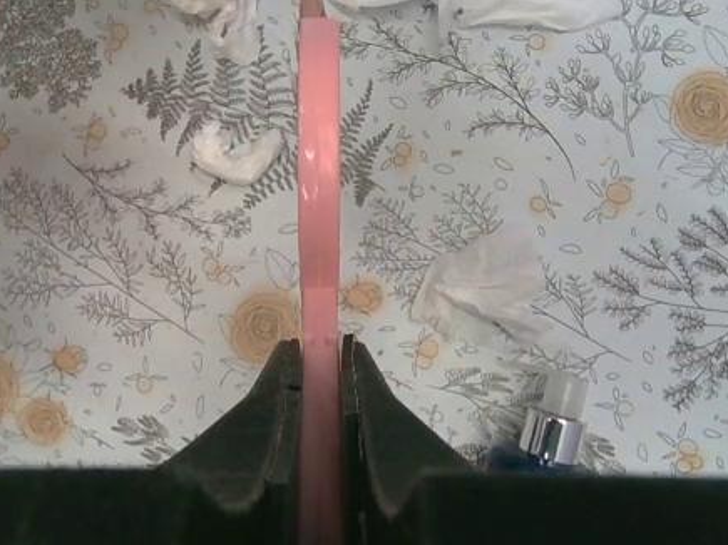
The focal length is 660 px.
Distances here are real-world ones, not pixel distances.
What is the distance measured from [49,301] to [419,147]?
22.9 centimetres

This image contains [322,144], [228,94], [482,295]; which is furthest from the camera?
[228,94]

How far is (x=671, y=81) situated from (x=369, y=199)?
174mm

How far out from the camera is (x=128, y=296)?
0.369 m

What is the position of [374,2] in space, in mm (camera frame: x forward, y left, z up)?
(358, -5, 147)

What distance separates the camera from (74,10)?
381mm

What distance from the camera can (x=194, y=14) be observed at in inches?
14.79

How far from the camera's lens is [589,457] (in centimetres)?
34.9

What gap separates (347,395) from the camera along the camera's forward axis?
10.8cm

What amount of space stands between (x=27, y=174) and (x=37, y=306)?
7.8 cm

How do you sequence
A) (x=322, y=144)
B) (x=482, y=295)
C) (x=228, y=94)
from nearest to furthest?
(x=322, y=144)
(x=482, y=295)
(x=228, y=94)

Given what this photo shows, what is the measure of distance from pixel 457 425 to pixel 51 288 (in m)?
0.243

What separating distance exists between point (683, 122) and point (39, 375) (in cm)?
38.4

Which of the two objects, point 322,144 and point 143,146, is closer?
point 322,144

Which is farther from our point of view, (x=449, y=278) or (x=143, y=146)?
(x=143, y=146)

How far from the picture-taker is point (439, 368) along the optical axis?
1.170 feet

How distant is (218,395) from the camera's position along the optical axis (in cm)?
36.3

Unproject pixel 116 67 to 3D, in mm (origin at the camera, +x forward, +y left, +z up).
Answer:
(377, 145, 120)

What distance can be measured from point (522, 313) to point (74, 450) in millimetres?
262

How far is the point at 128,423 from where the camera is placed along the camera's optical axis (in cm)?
36.5

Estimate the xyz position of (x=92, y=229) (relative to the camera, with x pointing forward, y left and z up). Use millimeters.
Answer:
(373, 157, 25)

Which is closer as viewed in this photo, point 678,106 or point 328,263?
point 328,263

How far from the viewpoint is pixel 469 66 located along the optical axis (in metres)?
0.365
